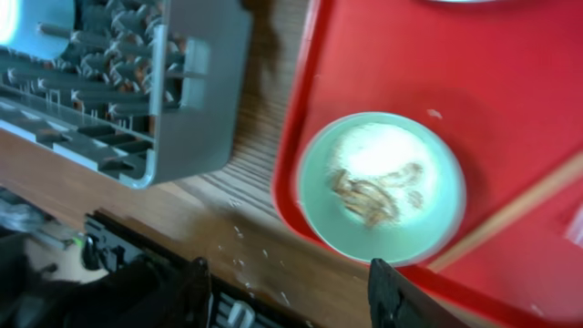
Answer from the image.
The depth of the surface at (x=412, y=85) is 245 millimetres.
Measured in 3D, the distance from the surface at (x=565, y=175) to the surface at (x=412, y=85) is 128 millimetres.
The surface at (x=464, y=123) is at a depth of 235 millimetres.
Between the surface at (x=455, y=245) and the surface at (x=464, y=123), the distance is 104 millimetres.
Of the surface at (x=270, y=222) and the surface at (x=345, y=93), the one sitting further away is the surface at (x=270, y=222).
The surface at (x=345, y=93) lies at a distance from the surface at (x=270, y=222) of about 159 millimetres.
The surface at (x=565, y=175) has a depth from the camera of 215 millimetres.
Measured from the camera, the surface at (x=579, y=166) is 210 millimetres away.
